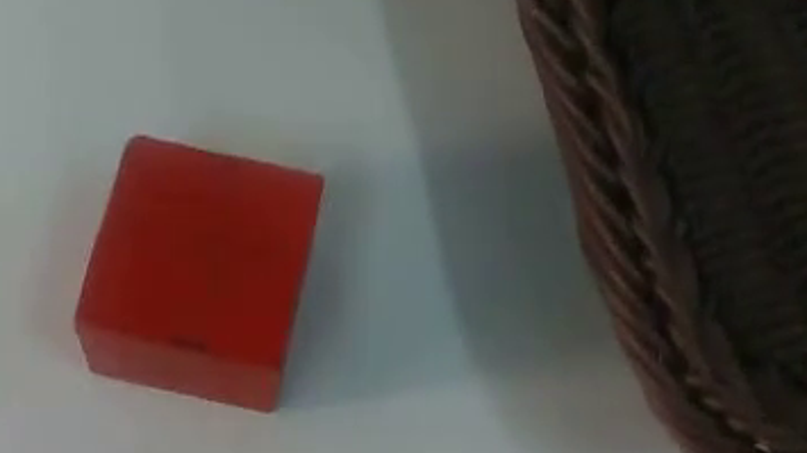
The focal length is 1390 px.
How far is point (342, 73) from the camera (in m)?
0.385
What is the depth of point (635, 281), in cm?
30.0
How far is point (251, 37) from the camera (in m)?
0.388
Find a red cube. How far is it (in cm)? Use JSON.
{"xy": [201, 258], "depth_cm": 31.7}
